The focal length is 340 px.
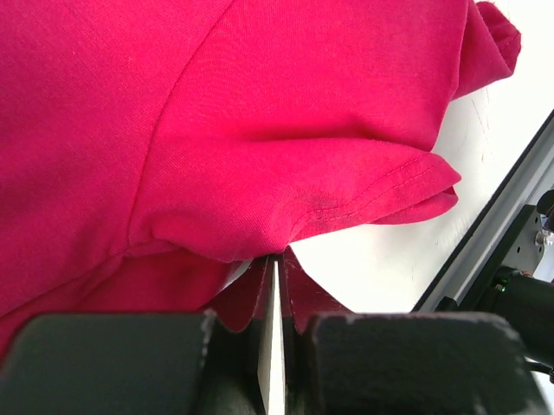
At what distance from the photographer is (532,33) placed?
0.267 metres

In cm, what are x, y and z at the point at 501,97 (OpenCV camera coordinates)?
(17.0, -8.9, 25.7)

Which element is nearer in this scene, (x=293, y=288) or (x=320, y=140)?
(x=293, y=288)

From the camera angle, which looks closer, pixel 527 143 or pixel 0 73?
pixel 0 73

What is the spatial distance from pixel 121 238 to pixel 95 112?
0.038 metres

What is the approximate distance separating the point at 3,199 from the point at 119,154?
0.102 ft

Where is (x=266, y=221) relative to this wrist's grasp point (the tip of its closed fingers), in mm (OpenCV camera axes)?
(-3, -14, -31)

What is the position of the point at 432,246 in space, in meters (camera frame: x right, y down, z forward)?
(0.106, 0.023, 0.235)

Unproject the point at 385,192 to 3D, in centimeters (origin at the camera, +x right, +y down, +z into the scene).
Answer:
(5.0, -1.0, 16.0)

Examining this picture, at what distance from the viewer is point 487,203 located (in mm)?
280

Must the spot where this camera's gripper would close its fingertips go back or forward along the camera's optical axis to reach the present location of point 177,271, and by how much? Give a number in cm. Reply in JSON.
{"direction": "back", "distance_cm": 2.9}

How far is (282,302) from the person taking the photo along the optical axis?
8.4 cm

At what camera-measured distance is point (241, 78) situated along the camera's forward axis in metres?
0.118

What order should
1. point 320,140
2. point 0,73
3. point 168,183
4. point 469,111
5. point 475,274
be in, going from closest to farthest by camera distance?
1. point 0,73
2. point 168,183
3. point 320,140
4. point 469,111
5. point 475,274

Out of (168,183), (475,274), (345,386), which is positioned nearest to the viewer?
(345,386)

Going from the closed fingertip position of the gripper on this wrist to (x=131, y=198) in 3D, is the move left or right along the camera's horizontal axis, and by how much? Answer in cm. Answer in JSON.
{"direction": "left", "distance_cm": 4.5}

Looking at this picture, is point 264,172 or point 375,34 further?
point 375,34

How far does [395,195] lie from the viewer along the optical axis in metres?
0.162

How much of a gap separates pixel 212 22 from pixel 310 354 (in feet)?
0.365

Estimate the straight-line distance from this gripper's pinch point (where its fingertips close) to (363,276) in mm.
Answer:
69

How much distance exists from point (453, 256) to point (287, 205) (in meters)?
0.191

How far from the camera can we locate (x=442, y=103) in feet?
0.545

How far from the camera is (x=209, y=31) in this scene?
11.1cm

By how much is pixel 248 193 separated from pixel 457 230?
7.81 inches

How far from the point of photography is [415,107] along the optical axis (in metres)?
0.161

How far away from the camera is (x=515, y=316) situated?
0.257 meters

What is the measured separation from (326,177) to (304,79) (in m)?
0.039
